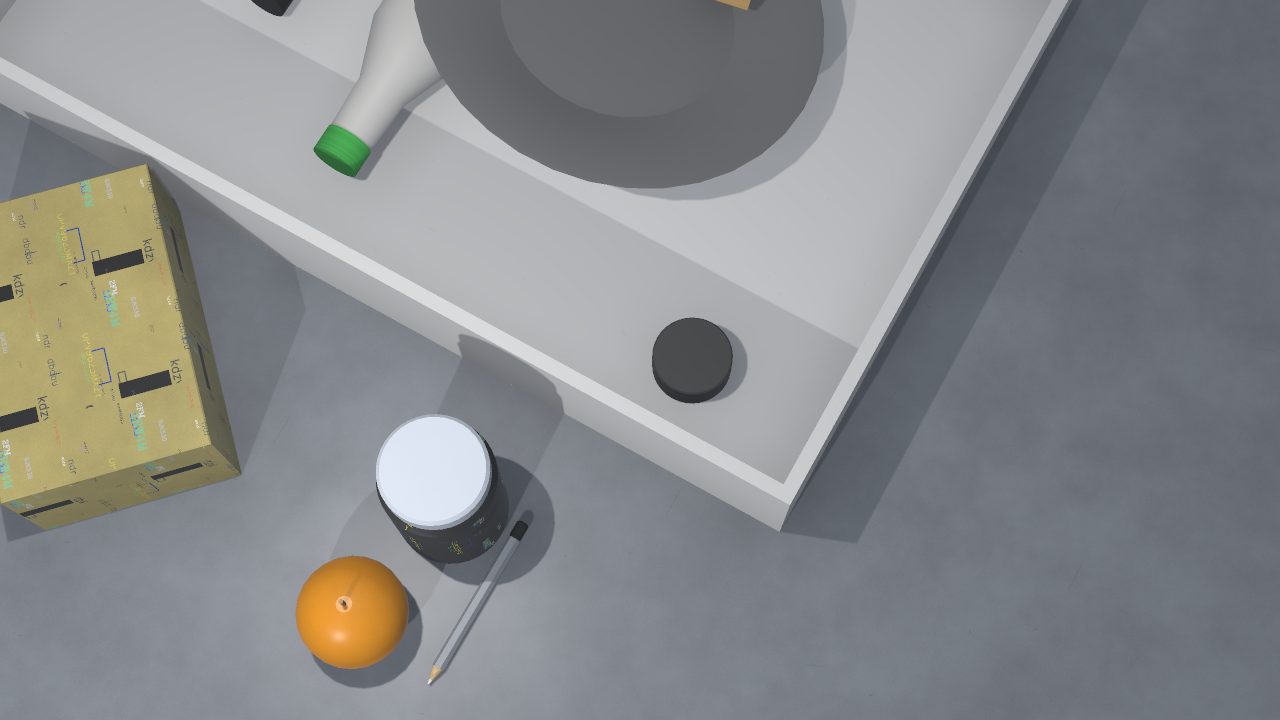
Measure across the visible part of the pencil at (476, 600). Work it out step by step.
Physical size ~ 10.6 cm
Edge pixels: (428, 683), (523, 522)
Size in pixels = sqrt((523 - 428)**2 + (683 - 522)**2) = 187 px
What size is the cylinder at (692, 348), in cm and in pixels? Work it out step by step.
Physical size ~ 5.1 cm
Edge pixels: (692, 318), (692, 403)
Size in pixels = 403 - 318 = 85 px
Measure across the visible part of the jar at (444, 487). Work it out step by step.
Physical size ~ 6.4 cm
Edge pixels: (385, 511), (497, 466)
Size in pixels = sqrt((497 - 385)**2 + (511 - 466)**2) = 121 px
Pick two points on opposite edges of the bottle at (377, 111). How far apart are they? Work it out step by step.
Physical size ~ 10.1 cm
Edge pixels: (349, 175), (418, 23)
Size in pixels = sqrt((418 - 349)**2 + (175 - 23)**2) = 167 px
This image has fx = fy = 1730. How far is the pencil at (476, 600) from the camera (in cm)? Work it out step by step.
Distance from the camera = focal length * physical size / size in pixels = 1730 * 10.6 / 187 = 98.1 cm
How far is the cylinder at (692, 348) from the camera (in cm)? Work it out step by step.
Distance from the camera = focal length * physical size / size in pixels = 1730 * 5.1 / 85 = 103.8 cm
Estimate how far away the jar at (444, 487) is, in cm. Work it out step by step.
Distance from the camera = focal length * physical size / size in pixels = 1730 * 6.4 / 121 = 91.5 cm
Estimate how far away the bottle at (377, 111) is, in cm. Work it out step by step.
Distance from the camera = focal length * physical size / size in pixels = 1730 * 10.1 / 167 = 104.6 cm
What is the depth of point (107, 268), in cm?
98.0
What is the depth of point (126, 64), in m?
1.10
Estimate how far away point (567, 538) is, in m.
1.01
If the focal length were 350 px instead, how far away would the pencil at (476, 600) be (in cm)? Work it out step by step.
Distance from the camera = focal length * physical size / size in pixels = 350 * 10.6 / 187 = 19.8 cm
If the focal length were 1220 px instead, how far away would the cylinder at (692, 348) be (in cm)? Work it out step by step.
Distance from the camera = focal length * physical size / size in pixels = 1220 * 5.1 / 85 = 73.2 cm
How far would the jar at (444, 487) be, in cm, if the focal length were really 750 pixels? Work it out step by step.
Distance from the camera = focal length * physical size / size in pixels = 750 * 6.4 / 121 = 39.7 cm
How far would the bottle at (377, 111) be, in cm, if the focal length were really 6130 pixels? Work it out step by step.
Distance from the camera = focal length * physical size / size in pixels = 6130 * 10.1 / 167 = 370.7 cm
